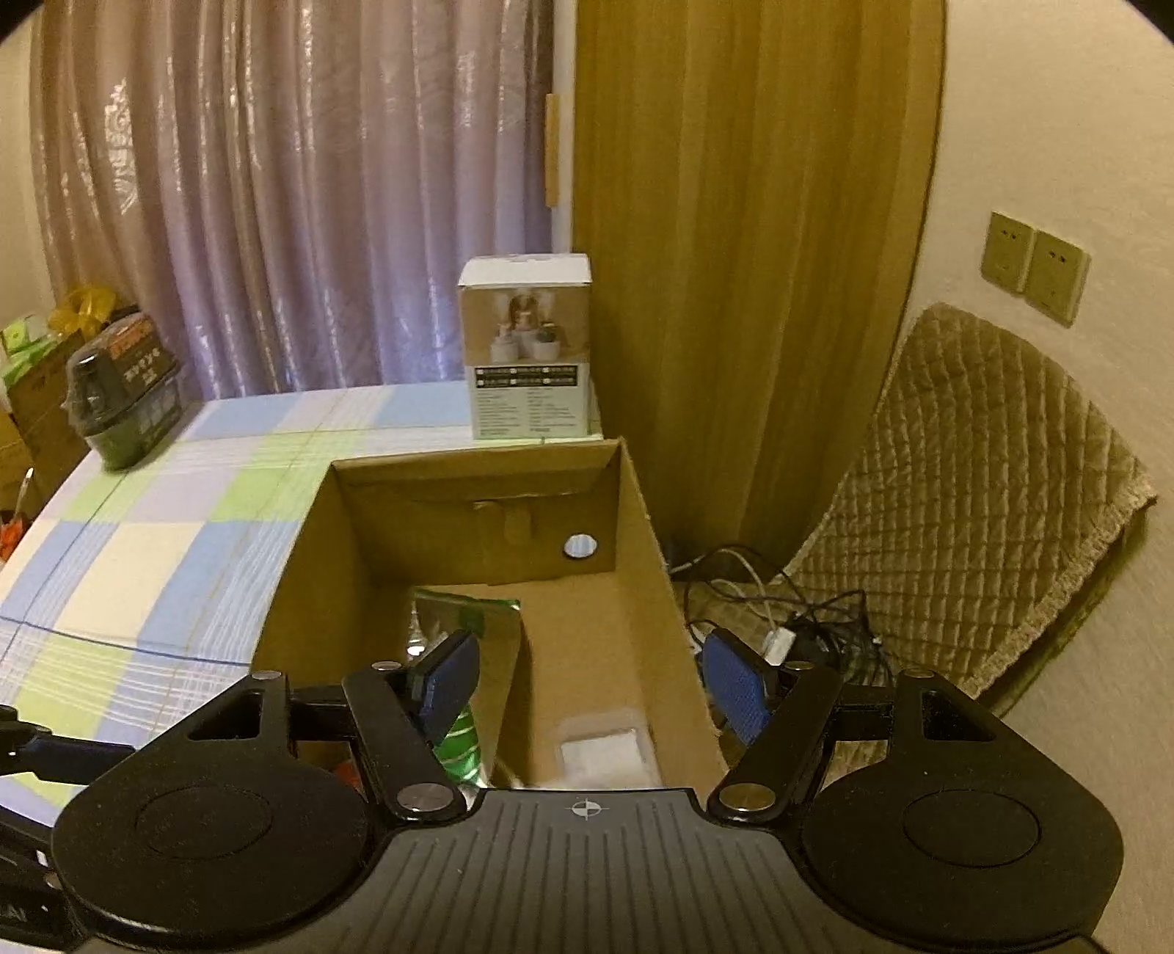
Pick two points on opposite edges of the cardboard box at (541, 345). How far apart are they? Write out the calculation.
Real size ≈ 12.8 cm
Edges: (464, 347), (589, 345)
Size in the image = sqrt((589 - 464)^2 + (347 - 345)^2) = 125 px
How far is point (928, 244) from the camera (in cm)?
60.1
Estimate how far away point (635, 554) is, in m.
0.360
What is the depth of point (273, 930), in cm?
3.3
